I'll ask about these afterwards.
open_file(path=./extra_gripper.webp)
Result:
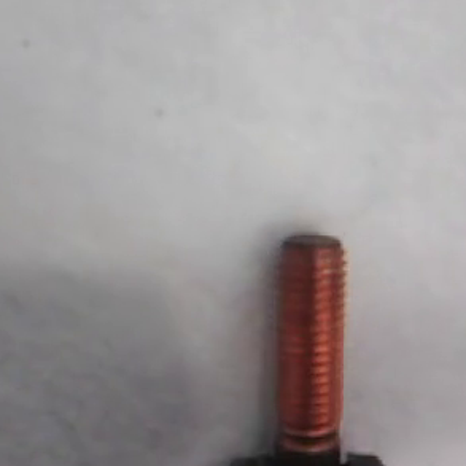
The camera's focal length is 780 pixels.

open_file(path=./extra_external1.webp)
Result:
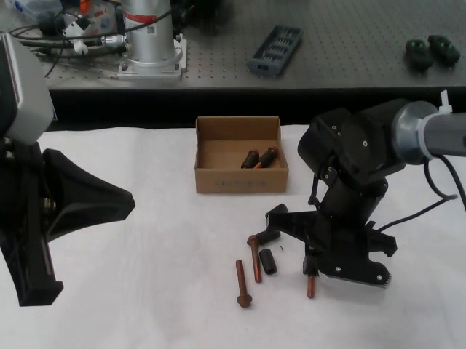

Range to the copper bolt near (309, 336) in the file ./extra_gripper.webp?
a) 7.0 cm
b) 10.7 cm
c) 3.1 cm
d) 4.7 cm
b)
